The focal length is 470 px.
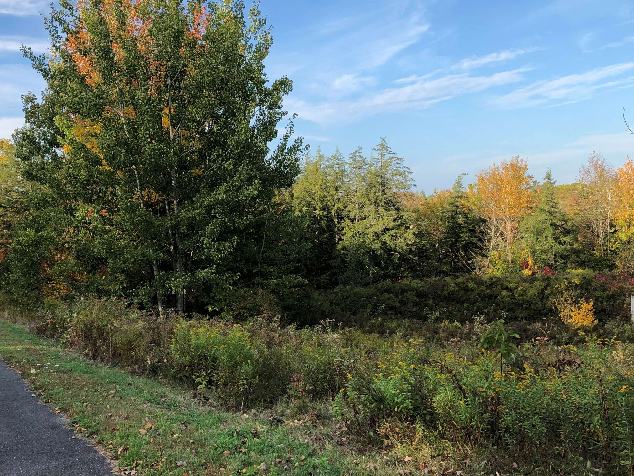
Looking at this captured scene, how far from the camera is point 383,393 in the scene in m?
5.68

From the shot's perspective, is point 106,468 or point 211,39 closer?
point 106,468

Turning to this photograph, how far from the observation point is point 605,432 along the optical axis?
4275 millimetres

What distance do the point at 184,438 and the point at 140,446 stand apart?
518 mm

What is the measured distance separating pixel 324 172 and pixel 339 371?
36811mm

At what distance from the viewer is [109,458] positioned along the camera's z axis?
17.5 ft

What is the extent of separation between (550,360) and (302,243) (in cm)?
1217

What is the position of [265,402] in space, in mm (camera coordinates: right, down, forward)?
(-848, 2650, 7625)

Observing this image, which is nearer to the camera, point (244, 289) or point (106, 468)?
point (106, 468)

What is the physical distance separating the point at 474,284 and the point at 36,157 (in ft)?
75.0

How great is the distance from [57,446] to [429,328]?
16292 millimetres

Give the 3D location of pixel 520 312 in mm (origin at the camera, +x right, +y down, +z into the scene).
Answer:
(10544, 3848, 24923)

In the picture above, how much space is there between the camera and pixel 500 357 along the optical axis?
613 cm

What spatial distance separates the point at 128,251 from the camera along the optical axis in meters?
14.5

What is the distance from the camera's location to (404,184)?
3917cm

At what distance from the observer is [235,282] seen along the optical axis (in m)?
17.9

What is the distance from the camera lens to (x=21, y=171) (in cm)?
1787

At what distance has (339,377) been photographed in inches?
283

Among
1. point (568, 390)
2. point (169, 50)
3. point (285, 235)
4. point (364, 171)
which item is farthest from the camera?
point (364, 171)

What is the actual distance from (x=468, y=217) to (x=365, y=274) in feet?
46.4

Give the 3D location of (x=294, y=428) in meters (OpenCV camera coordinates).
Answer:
(-0.30, 2.53, 6.30)

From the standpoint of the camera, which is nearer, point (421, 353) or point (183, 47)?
point (421, 353)

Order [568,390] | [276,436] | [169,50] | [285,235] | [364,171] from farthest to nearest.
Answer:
[364,171], [285,235], [169,50], [276,436], [568,390]
